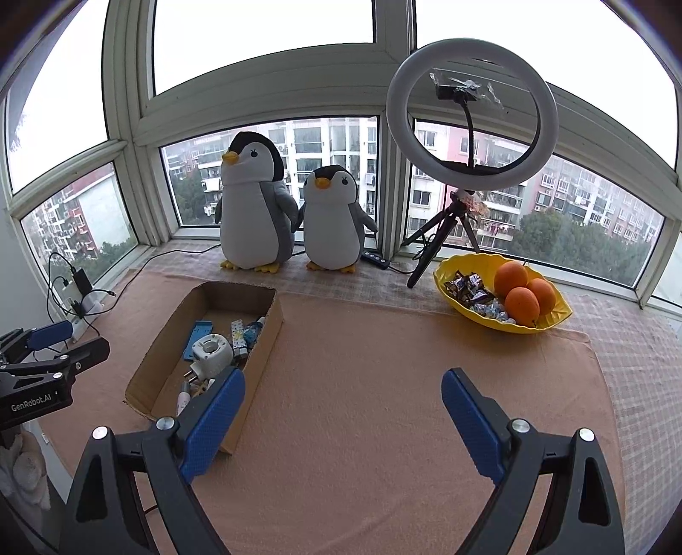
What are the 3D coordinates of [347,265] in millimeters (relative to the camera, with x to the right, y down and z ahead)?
(10, -64, 546)

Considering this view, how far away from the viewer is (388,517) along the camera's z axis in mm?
212

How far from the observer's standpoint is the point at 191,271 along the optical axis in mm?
583

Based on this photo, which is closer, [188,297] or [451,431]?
[451,431]

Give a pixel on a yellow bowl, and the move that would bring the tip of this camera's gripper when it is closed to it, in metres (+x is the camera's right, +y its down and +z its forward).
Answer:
(547, 320), offset (0.401, 0.010, 0.268)

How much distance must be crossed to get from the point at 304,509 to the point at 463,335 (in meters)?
0.357

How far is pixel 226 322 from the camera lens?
1.447ft

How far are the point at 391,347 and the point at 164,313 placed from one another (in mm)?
459

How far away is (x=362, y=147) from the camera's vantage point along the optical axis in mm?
493

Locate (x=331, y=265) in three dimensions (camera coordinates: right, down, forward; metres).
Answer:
(-0.021, -0.064, 0.545)

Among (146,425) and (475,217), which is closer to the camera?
(146,425)

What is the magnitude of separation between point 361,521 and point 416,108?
0.623m

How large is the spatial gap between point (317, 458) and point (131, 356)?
15.71 inches

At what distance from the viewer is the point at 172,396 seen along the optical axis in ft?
1.051

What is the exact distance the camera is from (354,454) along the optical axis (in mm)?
276

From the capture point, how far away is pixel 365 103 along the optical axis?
389 mm

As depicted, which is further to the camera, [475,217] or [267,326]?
[475,217]

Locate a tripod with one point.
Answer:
(471, 115)

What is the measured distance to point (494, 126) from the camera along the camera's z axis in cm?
35.1
